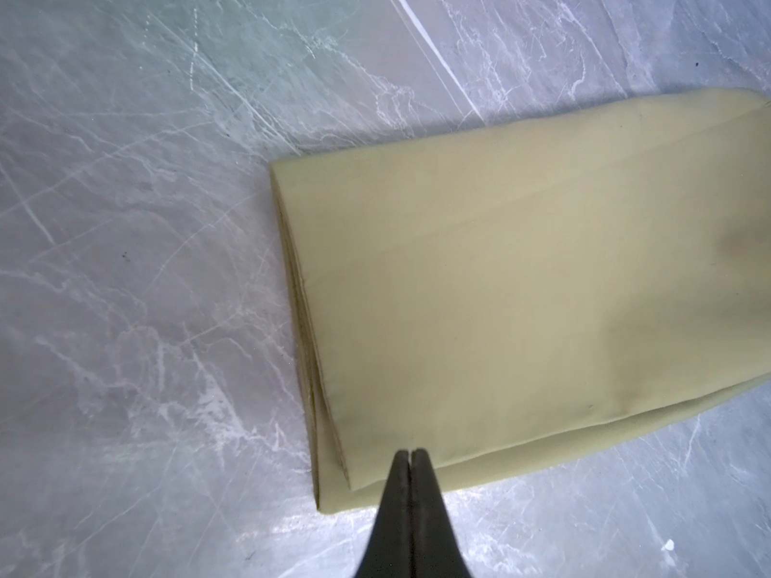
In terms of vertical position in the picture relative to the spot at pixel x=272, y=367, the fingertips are further down.
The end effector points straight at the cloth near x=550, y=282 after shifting 82 mm right and 5 mm up.
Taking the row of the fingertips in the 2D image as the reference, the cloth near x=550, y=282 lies above it.
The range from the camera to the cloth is 187 mm.
